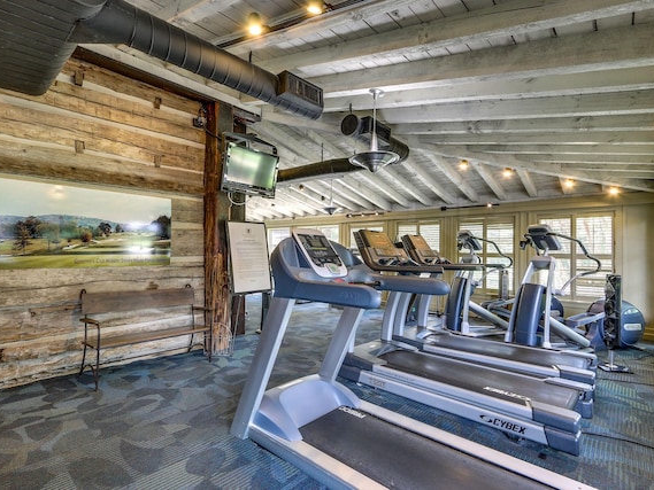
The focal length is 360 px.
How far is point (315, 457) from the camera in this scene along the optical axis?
210 cm

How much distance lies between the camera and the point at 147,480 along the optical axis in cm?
208

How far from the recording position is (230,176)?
462 centimetres

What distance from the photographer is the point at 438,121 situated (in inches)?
173

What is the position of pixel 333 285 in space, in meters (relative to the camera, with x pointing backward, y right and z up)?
(-2.11, 0.04, -0.24)

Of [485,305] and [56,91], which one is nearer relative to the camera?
[56,91]

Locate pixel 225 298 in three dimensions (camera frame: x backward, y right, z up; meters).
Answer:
(-4.86, -1.38, -0.74)

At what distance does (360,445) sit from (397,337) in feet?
7.53

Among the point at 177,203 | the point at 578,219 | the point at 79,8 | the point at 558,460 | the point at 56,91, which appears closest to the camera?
the point at 79,8

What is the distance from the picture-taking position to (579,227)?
24.1ft

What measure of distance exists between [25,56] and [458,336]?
526 cm

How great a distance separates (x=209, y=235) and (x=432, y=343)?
3165mm

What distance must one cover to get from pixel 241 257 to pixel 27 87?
272 cm

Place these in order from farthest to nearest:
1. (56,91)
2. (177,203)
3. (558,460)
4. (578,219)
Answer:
(578,219) > (177,203) > (56,91) > (558,460)

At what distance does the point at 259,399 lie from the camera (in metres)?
2.45

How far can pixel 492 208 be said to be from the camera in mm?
8350

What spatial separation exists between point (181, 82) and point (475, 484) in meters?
4.48

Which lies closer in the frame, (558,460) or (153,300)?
(558,460)

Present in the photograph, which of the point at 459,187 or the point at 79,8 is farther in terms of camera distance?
the point at 459,187

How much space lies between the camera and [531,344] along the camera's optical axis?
4.59 metres

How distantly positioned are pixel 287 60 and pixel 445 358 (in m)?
3.60

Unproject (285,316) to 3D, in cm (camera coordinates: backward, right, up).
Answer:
(-238, -28, -47)

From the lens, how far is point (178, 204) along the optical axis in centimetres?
454
